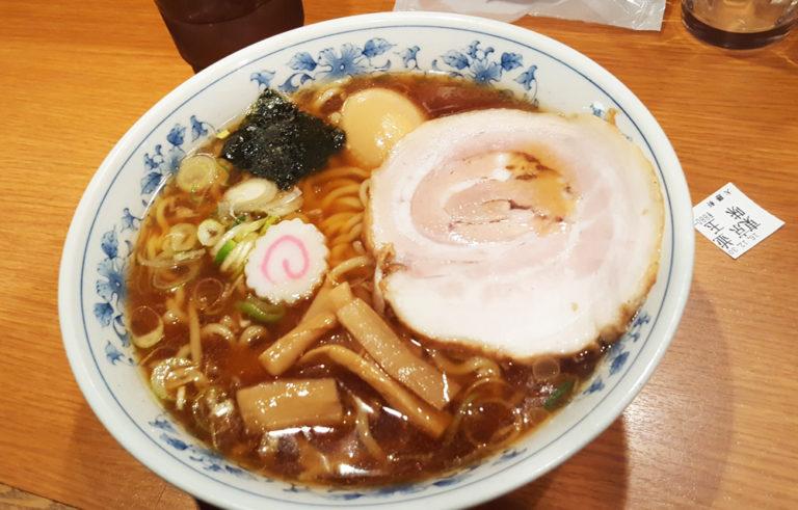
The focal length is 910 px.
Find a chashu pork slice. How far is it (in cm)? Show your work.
Location: (515, 232)
Opposite edges: (368, 227), (661, 234)
Apparent span = sqrt((661 - 368)**2 + (234 - 227)**2) = 293 px
Real span ~ 9.7 cm
Depth = focal length * real span / apparent span = 910 * 9.7 / 293 = 30.1 cm
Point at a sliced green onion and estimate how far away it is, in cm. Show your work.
Location: (261, 311)
Opposite edges: (236, 303), (285, 314)
Apparent span = sqrt((285 - 236)**2 + (314 - 303)**2) = 50 px
Real span ~ 1.7 cm
Depth = focal length * real span / apparent span = 910 * 1.7 / 50 = 30.9 cm
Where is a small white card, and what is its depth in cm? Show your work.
Location: (734, 220)
Opposite edges: (693, 209), (775, 231)
Apparent span = sqrt((775 - 693)**2 + (231 - 209)**2) = 85 px
Real span ~ 3.1 cm
Depth = focal length * real span / apparent span = 910 * 3.1 / 85 = 33.2 cm
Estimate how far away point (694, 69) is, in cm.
38.2
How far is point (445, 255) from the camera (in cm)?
30.5
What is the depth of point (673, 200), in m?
0.27
